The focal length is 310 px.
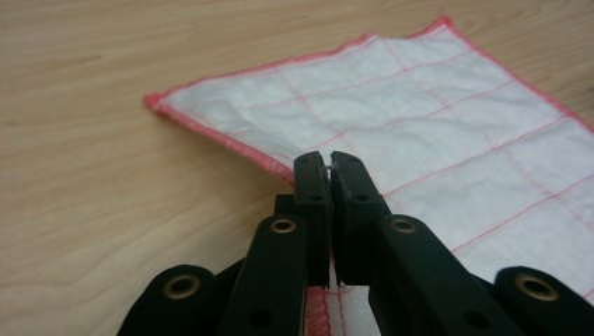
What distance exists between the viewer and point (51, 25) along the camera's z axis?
0.234 metres

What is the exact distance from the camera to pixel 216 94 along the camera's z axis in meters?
0.201

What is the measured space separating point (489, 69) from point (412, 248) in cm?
26.7

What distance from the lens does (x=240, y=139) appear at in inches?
6.52

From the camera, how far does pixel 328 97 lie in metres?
0.219

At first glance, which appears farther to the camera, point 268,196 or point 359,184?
point 268,196

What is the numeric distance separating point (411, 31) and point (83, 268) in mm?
311

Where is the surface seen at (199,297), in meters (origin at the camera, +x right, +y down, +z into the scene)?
(-0.018, 0.024, 0.056)

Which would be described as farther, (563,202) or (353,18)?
(353,18)

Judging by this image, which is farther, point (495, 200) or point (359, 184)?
point (495, 200)

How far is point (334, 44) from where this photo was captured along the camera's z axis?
26.1 centimetres

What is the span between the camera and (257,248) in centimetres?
6.4

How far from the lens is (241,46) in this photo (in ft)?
0.803

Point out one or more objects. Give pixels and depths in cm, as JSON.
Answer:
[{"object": "cloth", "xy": [392, 118], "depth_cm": 21.3}, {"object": "table", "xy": [105, 126], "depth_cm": 18.2}]

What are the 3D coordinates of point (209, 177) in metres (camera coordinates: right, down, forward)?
(-0.049, 0.005, 0.169)

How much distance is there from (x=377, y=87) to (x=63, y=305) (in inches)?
8.86

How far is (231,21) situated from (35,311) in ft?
0.788

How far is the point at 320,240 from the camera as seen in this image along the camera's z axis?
80 millimetres
